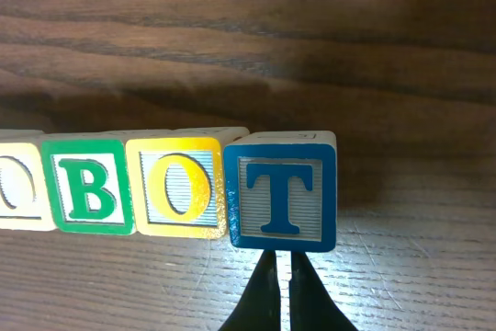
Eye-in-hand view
What's the left-right and up-down distance between where the gripper is pointing and the yellow block at column 15, row 188? Roughly is fine. Answer: Left 0.09m, up 0.02m.
